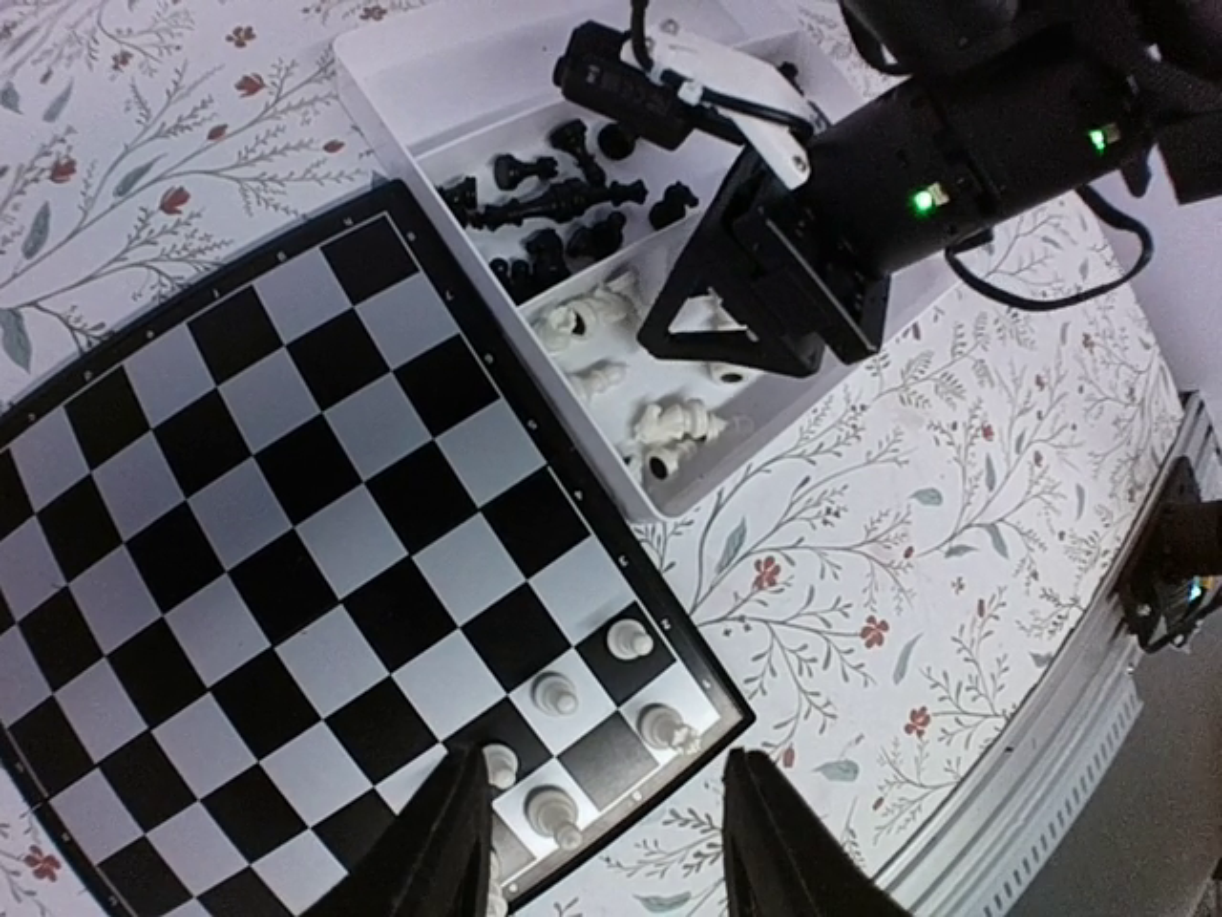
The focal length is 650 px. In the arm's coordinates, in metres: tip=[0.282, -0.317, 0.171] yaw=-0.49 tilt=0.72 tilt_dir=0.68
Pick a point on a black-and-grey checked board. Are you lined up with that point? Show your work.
Black-and-grey checked board: at (308, 530)
Where the gripper would land, going straight down: (482, 667)
Error right in the picture: about -0.067 m
Error up in the picture: about 0.049 m
Picture right, in the arm's axes = (cos(yaw), sin(yaw)) = (cos(-0.49), sin(-0.49)) = (0.882, -0.471)
Picture up, in the arm's axes = (-sin(yaw), cos(yaw)) = (0.471, 0.882)
Move = error right * picture right + error up * picture up = -0.067 * (0.882, -0.471) + 0.049 * (0.471, 0.882) = (-0.036, 0.075) m
New position = tip + move = (0.282, -0.317) + (-0.036, 0.075) = (0.246, -0.242) m
Distance to move = sqrt((-0.036)^2 + 0.075^2) = 0.083 m
Lined up (within 0.02 m)? 0.083 >= 0.02, so no
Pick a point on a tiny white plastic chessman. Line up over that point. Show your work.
Tiny white plastic chessman: at (548, 807)
Where the gripper would land, going straight down: (482, 667)
Error right in the picture: about 0.022 m
Error up in the picture: about -0.054 m
Picture right, in the arm's axes = (cos(yaw), sin(yaw)) = (cos(-0.49), sin(-0.49)) = (0.882, -0.471)
Picture up, in the arm's axes = (-sin(yaw), cos(yaw)) = (0.471, 0.882)
Move = error right * picture right + error up * picture up = 0.022 * (0.882, -0.471) + (-0.054) * (0.471, 0.882) = (-0.006, -0.058) m
New position = tip + move = (0.282, -0.317) + (-0.006, -0.058) = (0.276, -0.375) m
Distance to move = sqrt((-0.006)^2 + (-0.058)^2) = 0.058 m
Lined up before the move (within 0.02 m)? 0.058 >= 0.02, so no
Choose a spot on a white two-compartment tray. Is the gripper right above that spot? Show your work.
White two-compartment tray: at (447, 86)
Where the gripper would land, going straight down: (482, 667)
Error right in the picture: about -0.032 m
Error up in the picture: about 0.270 m
Picture right, in the arm's axes = (cos(yaw), sin(yaw)) = (cos(-0.49), sin(-0.49)) = (0.882, -0.471)
Picture up, in the arm's axes = (-sin(yaw), cos(yaw)) = (0.471, 0.882)
Move = error right * picture right + error up * picture up = -0.032 * (0.882, -0.471) + 0.270 * (0.471, 0.882) = (0.099, 0.253) m
New position = tip + move = (0.282, -0.317) + (0.099, 0.253) = (0.381, -0.064) m
Distance to move = sqrt(0.099^2 + 0.253^2) = 0.272 m
Lined up (within 0.02 m)? 0.272 >= 0.02, so no
